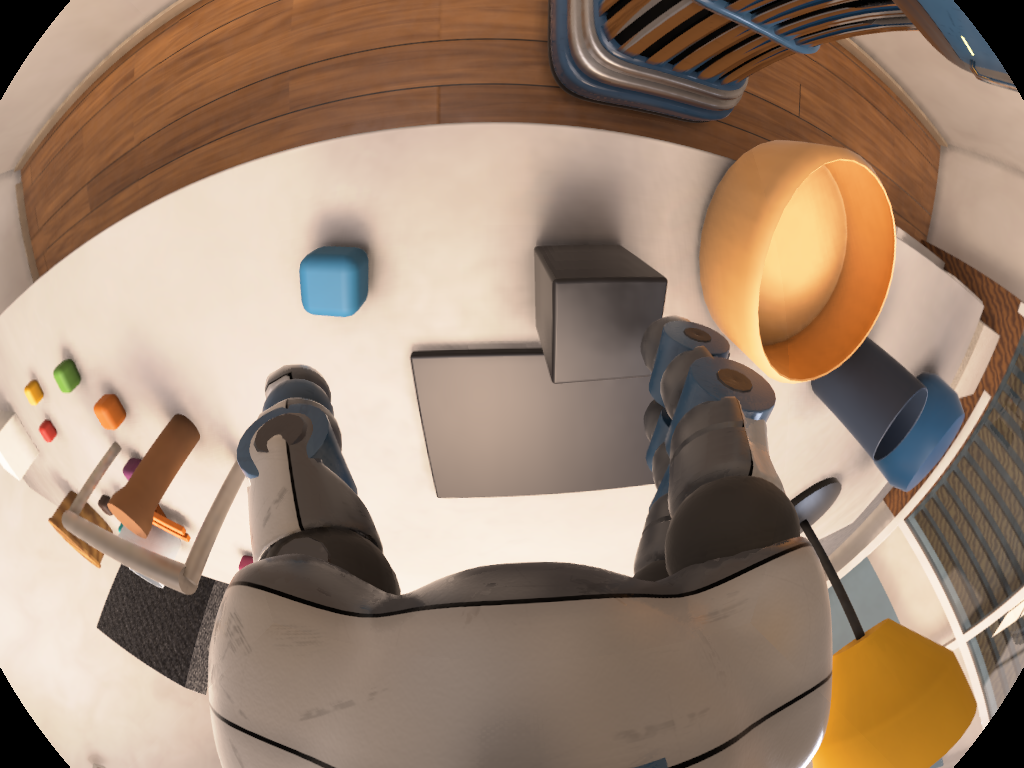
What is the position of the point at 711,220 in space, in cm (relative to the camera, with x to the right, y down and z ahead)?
(11.3, -9.2, 16.2)

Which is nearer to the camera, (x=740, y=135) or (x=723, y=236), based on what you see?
(x=723, y=236)

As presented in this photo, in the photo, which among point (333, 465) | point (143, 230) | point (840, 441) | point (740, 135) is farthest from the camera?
point (740, 135)

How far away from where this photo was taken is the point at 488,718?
0.02m

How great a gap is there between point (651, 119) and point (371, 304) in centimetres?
93.3

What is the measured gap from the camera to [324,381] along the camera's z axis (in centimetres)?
10.7

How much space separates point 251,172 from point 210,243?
0.06m

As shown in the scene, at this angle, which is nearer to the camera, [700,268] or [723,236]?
[723,236]

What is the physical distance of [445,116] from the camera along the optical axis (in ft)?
2.22

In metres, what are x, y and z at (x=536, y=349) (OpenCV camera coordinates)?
(0.015, -0.021, 0.213)

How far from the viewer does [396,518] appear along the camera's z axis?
31.4cm

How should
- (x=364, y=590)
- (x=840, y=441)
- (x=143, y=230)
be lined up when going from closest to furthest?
(x=364, y=590)
(x=143, y=230)
(x=840, y=441)

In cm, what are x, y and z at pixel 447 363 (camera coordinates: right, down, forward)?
(-3.9, -1.2, 20.9)

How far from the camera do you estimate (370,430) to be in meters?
0.25

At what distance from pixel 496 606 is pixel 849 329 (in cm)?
30.2

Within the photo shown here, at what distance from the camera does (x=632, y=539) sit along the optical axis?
1.227ft

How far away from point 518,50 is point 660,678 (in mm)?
1004

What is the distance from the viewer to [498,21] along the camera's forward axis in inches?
20.81

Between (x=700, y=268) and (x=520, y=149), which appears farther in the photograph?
(x=700, y=268)

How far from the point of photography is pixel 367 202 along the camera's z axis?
15.7 cm

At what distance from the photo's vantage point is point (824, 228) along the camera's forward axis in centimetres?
16.7

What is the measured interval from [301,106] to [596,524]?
1104 millimetres

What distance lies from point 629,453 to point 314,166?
29.1 centimetres
